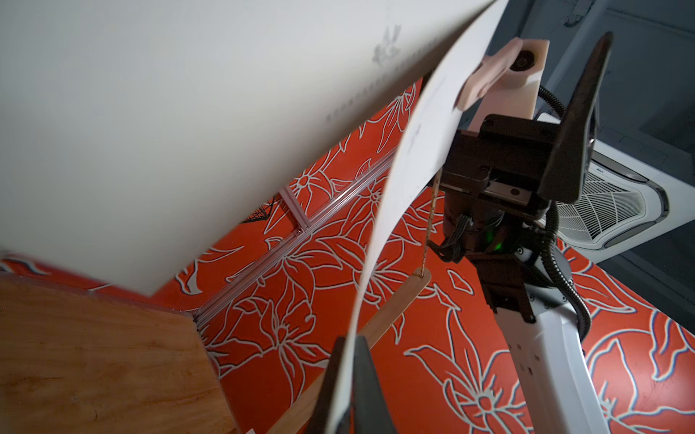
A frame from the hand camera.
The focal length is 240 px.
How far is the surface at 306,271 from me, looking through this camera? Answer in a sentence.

Along the camera's viewing axis, the surface at 306,271 is 77.1 cm out.

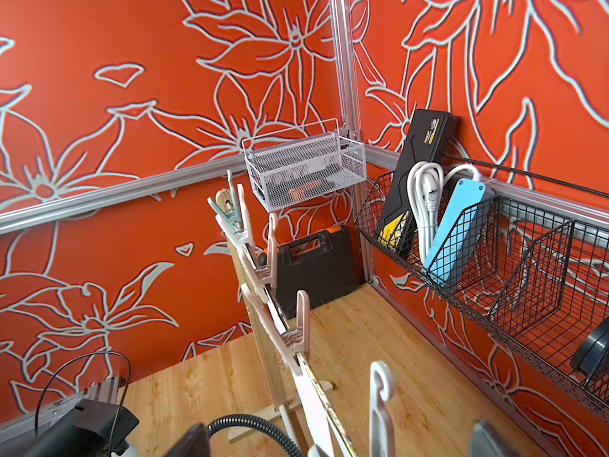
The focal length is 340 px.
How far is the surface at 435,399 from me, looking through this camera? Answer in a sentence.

Along the camera's viewing axis, the surface at 435,399 is 63.5 cm out.

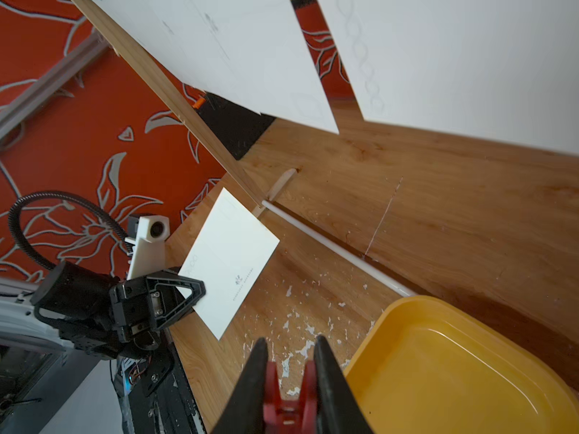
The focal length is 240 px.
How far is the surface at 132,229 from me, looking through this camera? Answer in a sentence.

Along the camera's viewing axis, the surface at 132,229 is 34.1 cm out.

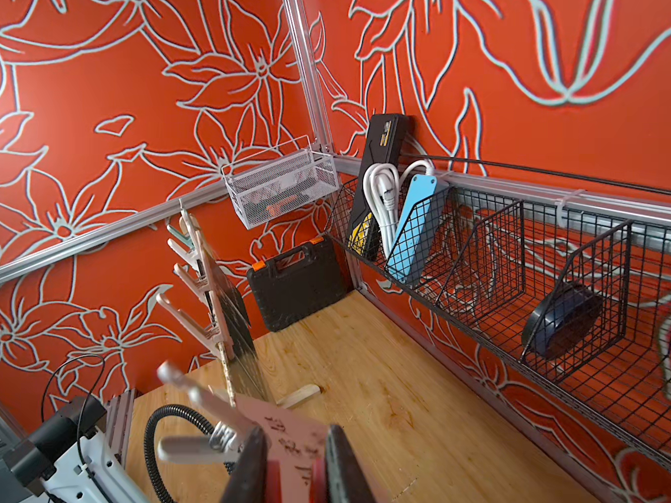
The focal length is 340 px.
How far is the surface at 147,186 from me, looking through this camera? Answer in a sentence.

Along the camera's viewing axis, the surface at 147,186 is 77.8 cm out.

